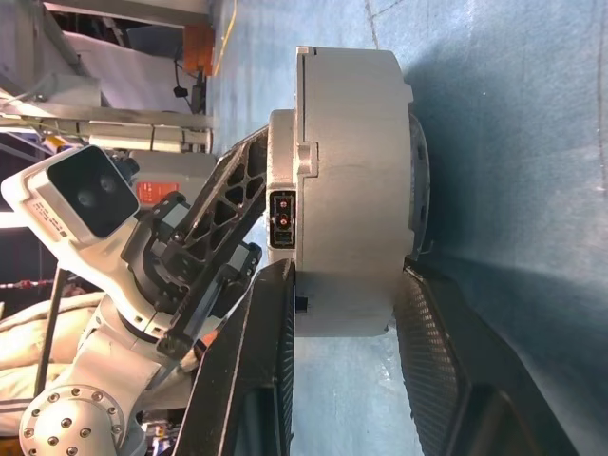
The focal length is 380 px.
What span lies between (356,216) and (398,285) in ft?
0.065

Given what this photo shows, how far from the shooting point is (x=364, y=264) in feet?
0.286

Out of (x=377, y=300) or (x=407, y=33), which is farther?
(x=407, y=33)

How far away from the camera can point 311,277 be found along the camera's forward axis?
89 millimetres

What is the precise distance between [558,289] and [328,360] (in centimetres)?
14.4

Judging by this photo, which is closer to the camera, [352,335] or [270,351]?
[270,351]

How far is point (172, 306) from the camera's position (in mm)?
173

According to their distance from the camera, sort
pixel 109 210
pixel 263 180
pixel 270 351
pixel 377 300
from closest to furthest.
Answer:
1. pixel 270 351
2. pixel 377 300
3. pixel 263 180
4. pixel 109 210

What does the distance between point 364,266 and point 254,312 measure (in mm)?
29

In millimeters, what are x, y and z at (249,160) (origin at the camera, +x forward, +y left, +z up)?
(138, 18, 26)

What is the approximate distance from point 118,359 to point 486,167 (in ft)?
0.686

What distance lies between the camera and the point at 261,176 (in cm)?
14.1

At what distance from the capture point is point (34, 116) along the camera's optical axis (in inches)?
31.29

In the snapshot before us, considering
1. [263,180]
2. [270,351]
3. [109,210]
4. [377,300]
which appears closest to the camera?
[270,351]

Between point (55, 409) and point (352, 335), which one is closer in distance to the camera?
point (352, 335)

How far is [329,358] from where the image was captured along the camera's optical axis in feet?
0.664

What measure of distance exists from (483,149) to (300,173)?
0.164 ft

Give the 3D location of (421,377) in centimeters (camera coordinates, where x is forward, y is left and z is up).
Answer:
(7.5, -2.4, -2.9)

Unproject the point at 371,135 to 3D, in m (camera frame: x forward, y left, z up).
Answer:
(0.087, -0.017, 0.022)

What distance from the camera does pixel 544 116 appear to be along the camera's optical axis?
8.1 cm

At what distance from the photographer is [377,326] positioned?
9.9 cm

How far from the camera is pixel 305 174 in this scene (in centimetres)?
8.5

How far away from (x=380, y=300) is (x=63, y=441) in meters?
0.214
